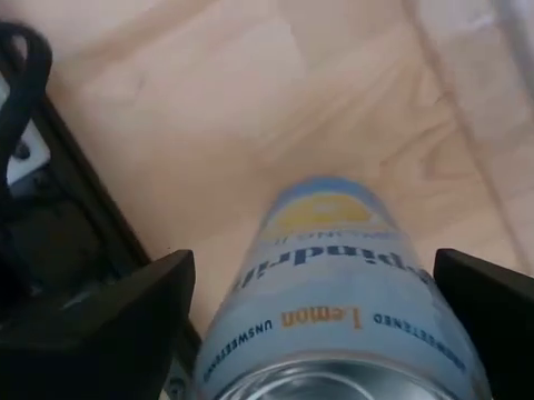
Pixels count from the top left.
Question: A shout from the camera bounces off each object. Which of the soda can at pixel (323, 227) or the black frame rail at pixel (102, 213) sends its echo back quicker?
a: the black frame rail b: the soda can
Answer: b

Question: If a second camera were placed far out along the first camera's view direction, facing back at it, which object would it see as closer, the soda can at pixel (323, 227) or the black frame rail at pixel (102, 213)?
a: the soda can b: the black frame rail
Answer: b

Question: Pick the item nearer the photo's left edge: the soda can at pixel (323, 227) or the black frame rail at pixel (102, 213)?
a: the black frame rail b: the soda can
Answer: a

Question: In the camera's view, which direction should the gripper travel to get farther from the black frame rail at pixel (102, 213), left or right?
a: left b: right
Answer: b

